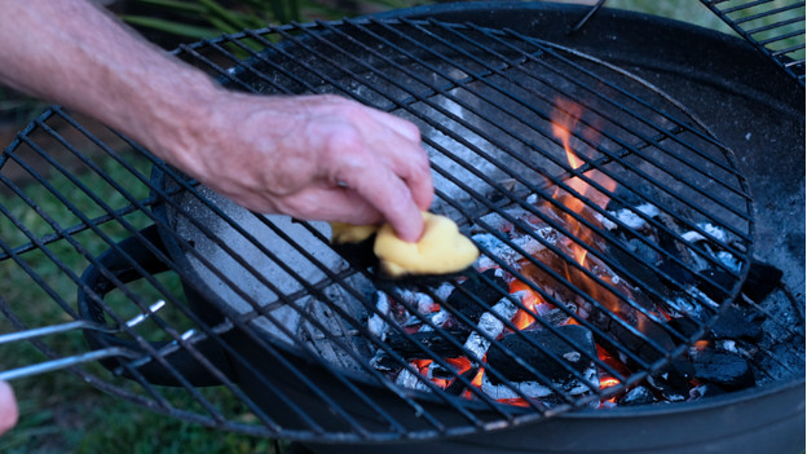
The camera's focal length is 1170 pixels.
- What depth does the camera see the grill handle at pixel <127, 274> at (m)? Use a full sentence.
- Along the camera's viewing axis, the grill handle at pixel <127, 274> is 0.673 m out.
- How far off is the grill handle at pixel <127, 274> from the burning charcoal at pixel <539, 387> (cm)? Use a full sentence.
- Measured point to point, the burning charcoal at pixel <539, 387> and the grill handle at pixel <127, 274> are 25.3 cm apart.
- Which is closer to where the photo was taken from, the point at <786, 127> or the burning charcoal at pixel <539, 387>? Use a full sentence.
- For the point at <786, 127> versus the burning charcoal at pixel <539, 387>, closer to the camera is the burning charcoal at pixel <539, 387>.
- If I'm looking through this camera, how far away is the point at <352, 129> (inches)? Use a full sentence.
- From the lens, the point at <352, 129> is about 21.9 in away.
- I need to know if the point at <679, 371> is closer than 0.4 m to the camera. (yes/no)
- No.
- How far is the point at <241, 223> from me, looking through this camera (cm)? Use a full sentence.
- The point at <241, 223> is at a depth of 79.3 cm.
